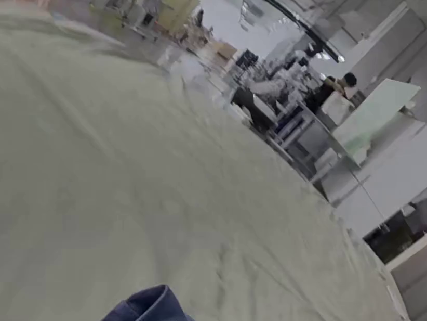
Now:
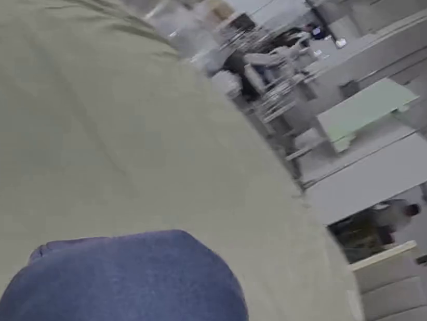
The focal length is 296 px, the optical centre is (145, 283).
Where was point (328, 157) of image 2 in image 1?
[349, 172]
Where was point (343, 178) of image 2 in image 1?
[367, 190]
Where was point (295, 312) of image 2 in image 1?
[319, 287]
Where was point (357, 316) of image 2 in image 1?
[400, 312]
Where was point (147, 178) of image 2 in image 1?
[121, 143]
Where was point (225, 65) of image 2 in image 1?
[234, 100]
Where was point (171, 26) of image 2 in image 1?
[176, 71]
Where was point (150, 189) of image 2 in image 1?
[124, 151]
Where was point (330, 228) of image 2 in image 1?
[363, 242]
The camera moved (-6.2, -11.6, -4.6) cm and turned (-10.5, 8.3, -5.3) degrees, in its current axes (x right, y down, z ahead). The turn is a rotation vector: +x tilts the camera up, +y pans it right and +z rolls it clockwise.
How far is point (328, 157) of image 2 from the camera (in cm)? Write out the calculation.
Match in image 1: (349, 172)
Lens distortion: too large to triangulate
Depth by eye ≈ 338.2 cm
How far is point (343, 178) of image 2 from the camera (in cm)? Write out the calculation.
Match in image 1: (367, 190)
Lens distortion: too large to triangulate
Depth by eye ≈ 294.9 cm
